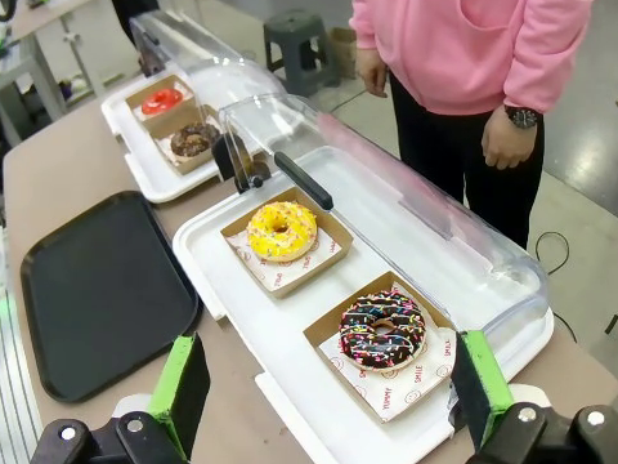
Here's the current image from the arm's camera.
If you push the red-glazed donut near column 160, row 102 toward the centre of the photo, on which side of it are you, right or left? left
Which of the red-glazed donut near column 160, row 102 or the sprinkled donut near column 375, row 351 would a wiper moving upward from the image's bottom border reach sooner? the sprinkled donut
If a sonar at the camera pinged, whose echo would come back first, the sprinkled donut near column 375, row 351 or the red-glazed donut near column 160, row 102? the sprinkled donut
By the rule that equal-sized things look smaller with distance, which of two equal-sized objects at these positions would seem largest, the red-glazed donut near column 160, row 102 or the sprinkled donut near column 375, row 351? the sprinkled donut
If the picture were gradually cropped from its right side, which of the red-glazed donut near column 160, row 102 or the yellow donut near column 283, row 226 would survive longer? the red-glazed donut
